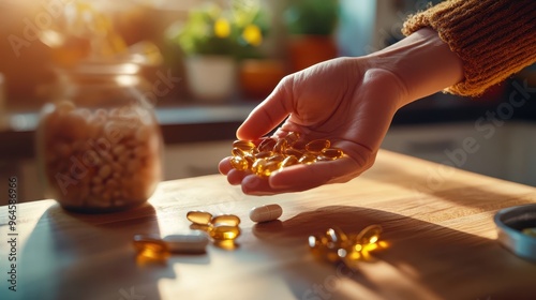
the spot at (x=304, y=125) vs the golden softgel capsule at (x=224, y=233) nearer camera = the golden softgel capsule at (x=224, y=233)
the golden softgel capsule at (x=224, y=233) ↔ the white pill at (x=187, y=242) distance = 1.0 inches
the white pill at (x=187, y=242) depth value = 15.6 inches
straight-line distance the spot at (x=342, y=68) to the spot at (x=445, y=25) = 2.6 inches
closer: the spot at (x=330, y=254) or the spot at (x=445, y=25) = the spot at (x=330, y=254)
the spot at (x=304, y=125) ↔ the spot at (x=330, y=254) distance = 5.5 inches
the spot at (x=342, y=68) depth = 19.7 inches
